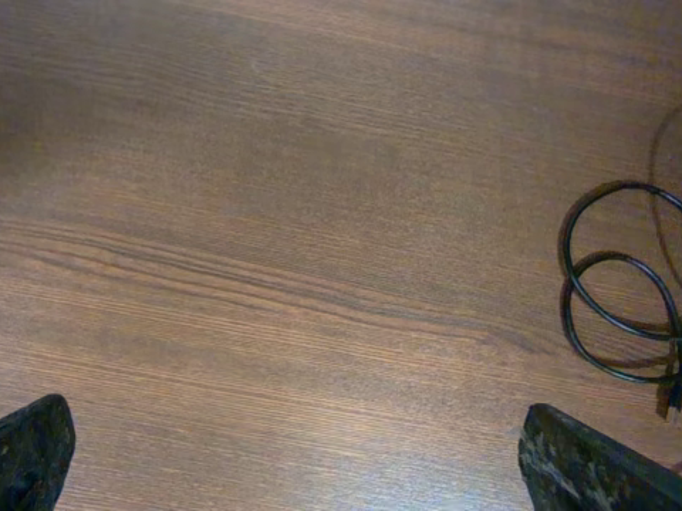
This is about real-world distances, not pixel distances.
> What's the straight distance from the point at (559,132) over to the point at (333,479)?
38.8cm
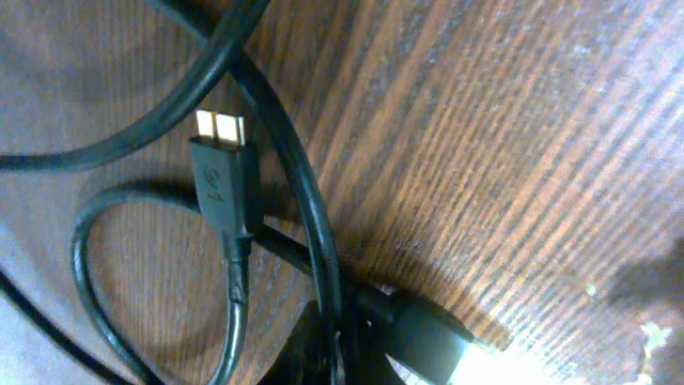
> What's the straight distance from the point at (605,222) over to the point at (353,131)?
5.1cm
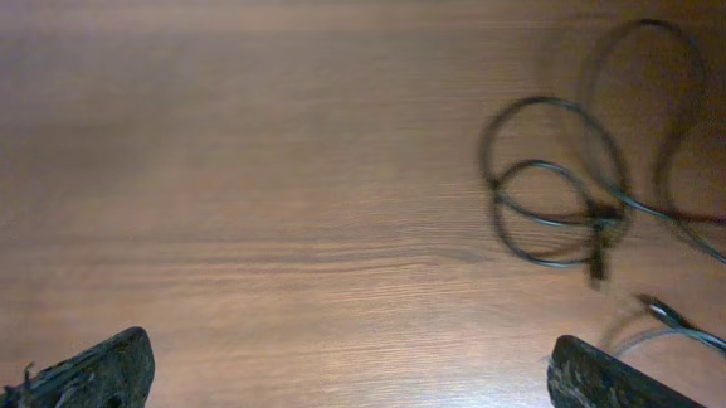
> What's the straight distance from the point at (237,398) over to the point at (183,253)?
13.7cm
